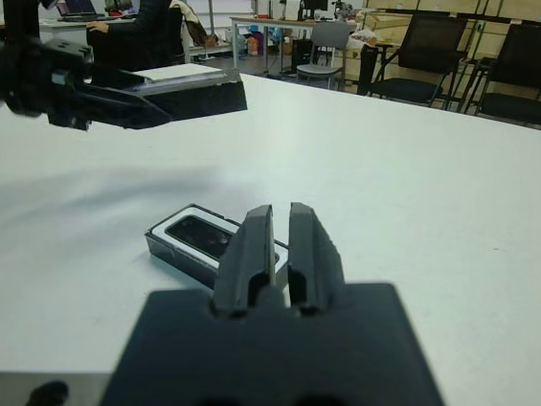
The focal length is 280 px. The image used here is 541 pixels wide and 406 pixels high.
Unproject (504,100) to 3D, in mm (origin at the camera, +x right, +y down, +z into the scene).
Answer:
(1624, -717, 1952)

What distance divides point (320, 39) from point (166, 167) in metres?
3.045

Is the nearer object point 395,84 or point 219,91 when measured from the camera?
point 219,91

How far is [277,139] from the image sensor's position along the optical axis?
42.9 centimetres

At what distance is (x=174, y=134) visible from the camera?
439 mm

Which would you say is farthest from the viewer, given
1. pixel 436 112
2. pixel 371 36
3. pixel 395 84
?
pixel 371 36

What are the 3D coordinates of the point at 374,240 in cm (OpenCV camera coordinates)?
(9.0, 3.3, 24.0)

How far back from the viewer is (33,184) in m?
0.314

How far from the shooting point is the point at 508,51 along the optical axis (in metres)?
1.949

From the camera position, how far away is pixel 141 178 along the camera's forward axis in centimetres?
32.5

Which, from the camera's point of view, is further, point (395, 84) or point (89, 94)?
point (395, 84)

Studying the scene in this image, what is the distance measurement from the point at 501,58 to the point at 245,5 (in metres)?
4.208

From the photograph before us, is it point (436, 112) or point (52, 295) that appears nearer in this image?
point (52, 295)

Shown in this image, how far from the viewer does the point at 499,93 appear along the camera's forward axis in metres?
2.056

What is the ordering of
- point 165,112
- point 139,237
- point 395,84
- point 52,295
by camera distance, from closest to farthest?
point 52,295, point 139,237, point 165,112, point 395,84

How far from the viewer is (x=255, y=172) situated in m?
0.340

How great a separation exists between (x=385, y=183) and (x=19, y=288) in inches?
13.36

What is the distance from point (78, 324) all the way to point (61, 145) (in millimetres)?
323

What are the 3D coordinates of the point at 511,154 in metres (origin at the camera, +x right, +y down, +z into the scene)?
(0.342, -0.069, 0.394)

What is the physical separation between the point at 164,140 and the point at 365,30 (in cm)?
309.3

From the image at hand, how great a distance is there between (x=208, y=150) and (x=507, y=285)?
0.347m

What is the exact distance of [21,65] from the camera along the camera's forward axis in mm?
248

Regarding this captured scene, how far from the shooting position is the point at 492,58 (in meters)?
2.121
